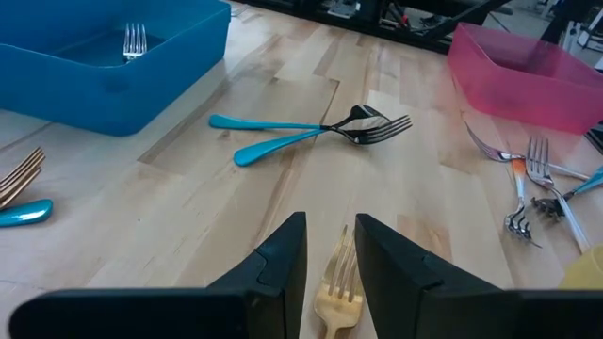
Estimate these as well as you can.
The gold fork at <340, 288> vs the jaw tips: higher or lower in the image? lower
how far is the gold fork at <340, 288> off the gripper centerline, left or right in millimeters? 13 mm right
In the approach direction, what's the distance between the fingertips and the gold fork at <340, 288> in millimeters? 60 mm
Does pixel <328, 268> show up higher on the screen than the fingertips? no
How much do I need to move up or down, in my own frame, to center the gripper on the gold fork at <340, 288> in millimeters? 79 mm down
